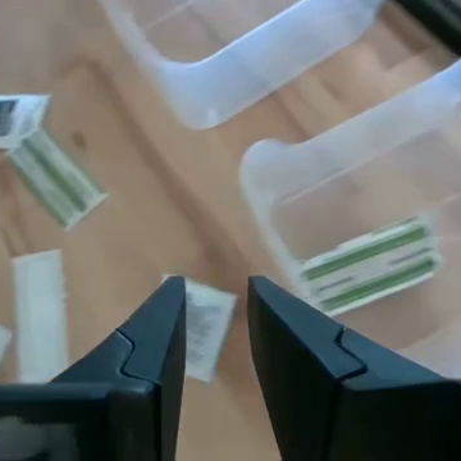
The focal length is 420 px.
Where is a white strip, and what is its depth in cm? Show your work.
Location: (37, 268)
Edges: (17, 318), (64, 315)
Size in pixels = sqrt((64 - 17)^2 + (318 - 315)^2) = 47 px
True size ≈ 3.4 cm
Depth = focal length * true size / size in pixels = 420 * 3.4 / 47 = 30.4 cm
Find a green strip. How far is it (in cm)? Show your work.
Location: (407, 274)
Edges: (324, 305), (436, 263)
Size in pixels = sqrt((436 - 324)^2 + (305 - 263)^2) = 120 px
True size ≈ 7.2 cm
Depth = focal length * true size / size in pixels = 420 * 7.2 / 120 = 25.2 cm
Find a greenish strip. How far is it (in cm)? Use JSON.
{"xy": [42, 161], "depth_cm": 32.6}
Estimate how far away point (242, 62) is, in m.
0.264
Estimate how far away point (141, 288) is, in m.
0.280
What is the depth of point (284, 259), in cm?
27.3
